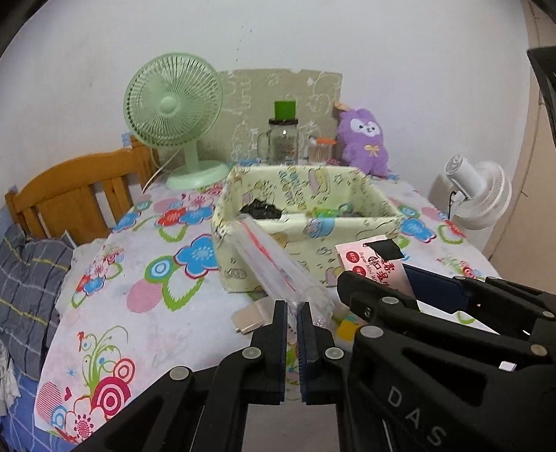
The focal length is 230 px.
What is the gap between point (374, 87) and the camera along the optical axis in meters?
0.588

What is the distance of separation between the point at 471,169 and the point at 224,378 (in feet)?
2.881

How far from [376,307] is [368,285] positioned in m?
0.019

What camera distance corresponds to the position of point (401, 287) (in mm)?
120

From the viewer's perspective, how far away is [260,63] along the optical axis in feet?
1.757

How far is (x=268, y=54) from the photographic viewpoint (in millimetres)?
521

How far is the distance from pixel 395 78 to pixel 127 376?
0.916m

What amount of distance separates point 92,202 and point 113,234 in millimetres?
462

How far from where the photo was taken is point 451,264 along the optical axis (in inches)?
11.41

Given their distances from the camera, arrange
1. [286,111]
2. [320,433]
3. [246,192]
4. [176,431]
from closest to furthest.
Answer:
[176,431] < [320,433] < [246,192] < [286,111]

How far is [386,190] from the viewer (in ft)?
1.681

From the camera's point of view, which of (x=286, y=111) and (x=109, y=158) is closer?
(x=286, y=111)

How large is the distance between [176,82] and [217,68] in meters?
0.239

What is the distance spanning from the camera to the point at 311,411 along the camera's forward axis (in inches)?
5.78

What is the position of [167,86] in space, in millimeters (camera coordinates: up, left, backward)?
(274, 215, -353)

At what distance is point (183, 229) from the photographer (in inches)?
14.94

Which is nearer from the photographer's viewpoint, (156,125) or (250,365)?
(250,365)

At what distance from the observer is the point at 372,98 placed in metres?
0.608

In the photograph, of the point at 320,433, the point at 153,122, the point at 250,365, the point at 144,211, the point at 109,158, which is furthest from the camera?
the point at 109,158

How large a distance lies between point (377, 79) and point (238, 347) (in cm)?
77.0

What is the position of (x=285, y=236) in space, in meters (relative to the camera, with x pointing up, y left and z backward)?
(-0.010, -0.007, -0.213)

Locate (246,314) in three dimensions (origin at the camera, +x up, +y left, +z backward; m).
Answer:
(-0.089, 0.033, -0.223)

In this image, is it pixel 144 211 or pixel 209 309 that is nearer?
pixel 209 309
